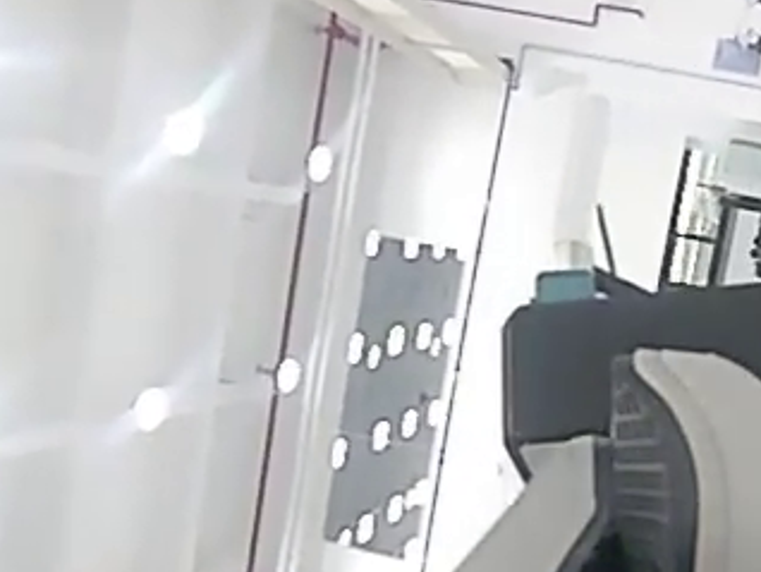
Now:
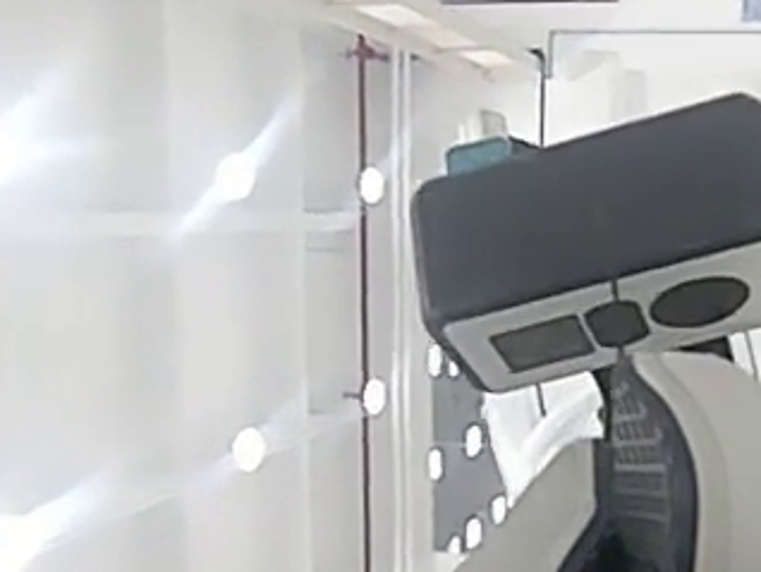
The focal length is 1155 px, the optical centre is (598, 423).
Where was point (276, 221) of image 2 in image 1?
[217, 183]
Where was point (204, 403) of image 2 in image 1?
[112, 354]
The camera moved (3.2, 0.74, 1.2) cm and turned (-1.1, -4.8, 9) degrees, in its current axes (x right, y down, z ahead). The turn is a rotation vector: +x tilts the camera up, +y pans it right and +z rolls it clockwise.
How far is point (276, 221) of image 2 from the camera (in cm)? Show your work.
In image 1: (217, 183)
Lens distortion: too large to triangulate
Depth ≈ 556.1 cm
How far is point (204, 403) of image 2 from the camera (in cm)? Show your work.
In image 1: (112, 354)
Lens distortion: too large to triangulate
Depth ≈ 521.5 cm
